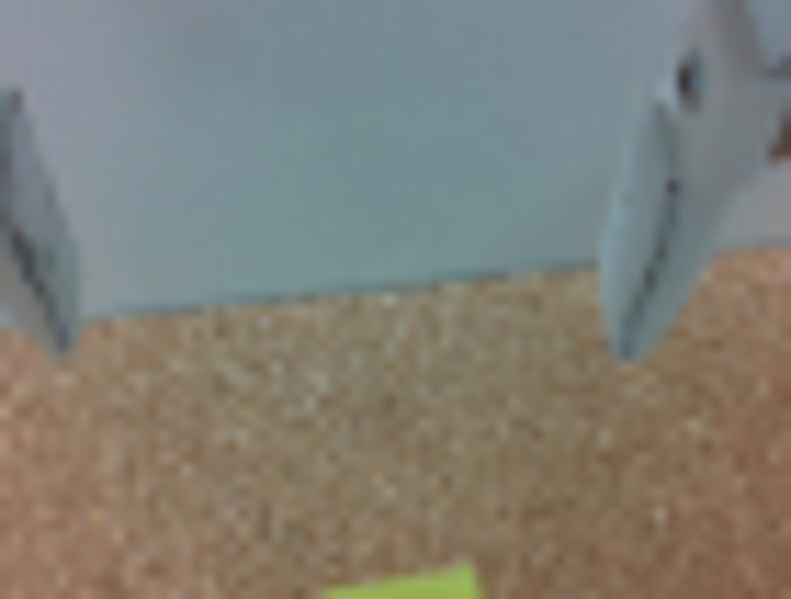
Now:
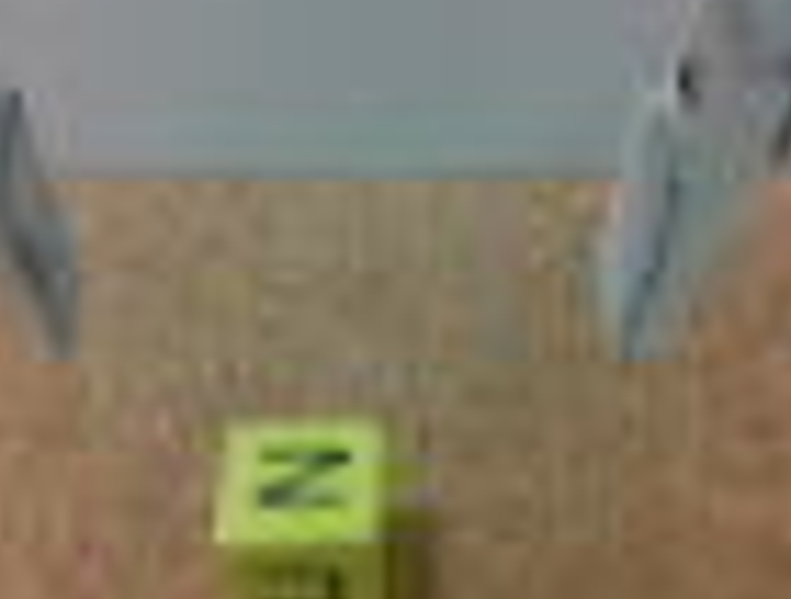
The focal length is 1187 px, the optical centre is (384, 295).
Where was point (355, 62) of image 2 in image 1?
[333, 182]
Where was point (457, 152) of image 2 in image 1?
[437, 259]
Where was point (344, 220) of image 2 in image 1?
[338, 341]
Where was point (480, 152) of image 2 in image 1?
[459, 256]
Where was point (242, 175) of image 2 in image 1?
[220, 304]
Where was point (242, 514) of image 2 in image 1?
out of view
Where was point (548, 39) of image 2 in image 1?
[523, 143]
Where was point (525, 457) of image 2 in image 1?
[591, 573]
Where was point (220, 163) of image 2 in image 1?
[195, 295]
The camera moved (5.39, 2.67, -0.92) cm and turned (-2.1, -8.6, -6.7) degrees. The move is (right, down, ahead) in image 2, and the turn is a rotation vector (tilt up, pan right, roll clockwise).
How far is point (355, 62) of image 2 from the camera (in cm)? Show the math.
Match in image 1: (333, 182)
Lens distortion: small
Without the rotation = (333, 182) rotated by (2.1, 8.6, 6.7) degrees = (528, 142)
Disparity in x = 528 - 355 = 173 px
Pixels from centre = 528 - 384 = 144 px
Depth = (focal length * move right - pixels from centre * move ahead) / disparity = (1187 * 5.39 - 144 * (-0.92)) / 173 = (6397.93 - (-132.48)) / 173 = 6530.41 / 173 = 37.7 cm
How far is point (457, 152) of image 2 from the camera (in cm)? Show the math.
Match in image 1: (437, 259)
Lens distortion: small
Without the rotation = (437, 259) rotated by (2.1, 8.6, 6.7) degrees = (624, 231)
Disparity in x = 624 - 457 = 167 px
Pixels from centre = 624 - 384 = 240 px
Depth = (focal length * move right - pixels from centre * move ahead) / disparity = (1187 * 5.39 - 240 * (-0.92)) / 167 = (6397.93 - (-220.8)) / 167 = 6618.73 / 167 = 39.6 cm
